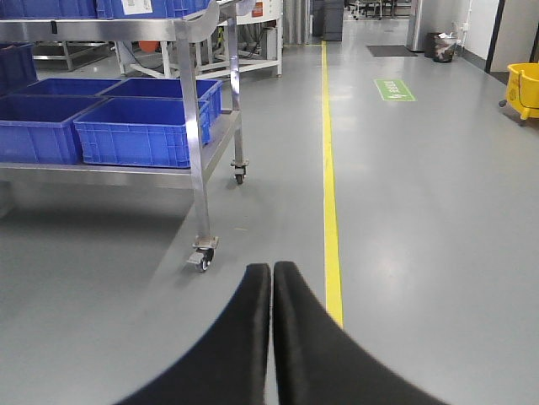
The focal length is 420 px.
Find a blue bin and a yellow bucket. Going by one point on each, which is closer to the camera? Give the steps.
Blue bin: pixel (128, 131), depth: about 147.9 cm
Yellow bucket: pixel (523, 86), depth: about 292.8 cm
Compare the depths: 147.9 < 292.8
Closer to the camera: blue bin
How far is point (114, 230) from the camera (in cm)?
187.8
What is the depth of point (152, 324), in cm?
136.7
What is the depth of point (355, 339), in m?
1.29
